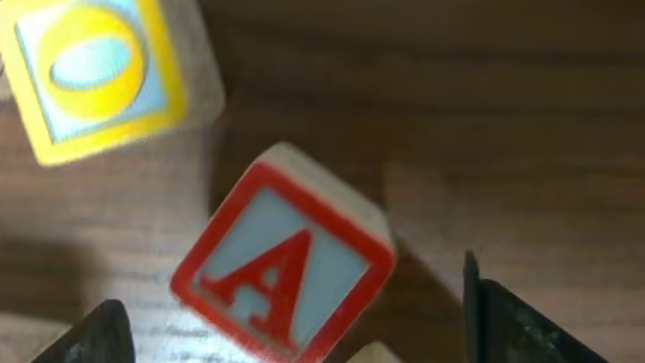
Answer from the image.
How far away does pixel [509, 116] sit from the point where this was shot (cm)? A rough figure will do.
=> Its depth is about 12 centimetres.
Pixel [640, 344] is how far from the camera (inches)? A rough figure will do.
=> Around 5 inches.
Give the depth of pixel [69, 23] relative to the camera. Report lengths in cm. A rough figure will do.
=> Depth: 9 centimetres.
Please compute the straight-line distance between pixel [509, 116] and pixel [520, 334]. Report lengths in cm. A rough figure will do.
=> Roughly 6 centimetres in a straight line.
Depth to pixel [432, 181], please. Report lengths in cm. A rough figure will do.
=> Looks like 13 centimetres.
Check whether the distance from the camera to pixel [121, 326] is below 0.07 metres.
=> No.
